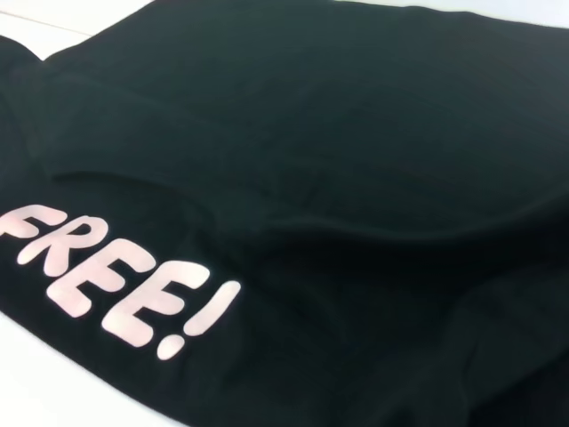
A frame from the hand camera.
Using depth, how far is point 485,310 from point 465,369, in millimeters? About 35 millimeters apart.
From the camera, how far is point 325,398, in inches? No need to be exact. Estimated at 9 inches.
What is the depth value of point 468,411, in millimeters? Estimated at 218 millimeters.
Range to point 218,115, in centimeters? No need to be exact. About 42 centimeters from the camera.
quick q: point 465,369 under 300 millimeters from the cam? yes
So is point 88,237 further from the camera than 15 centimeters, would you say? yes
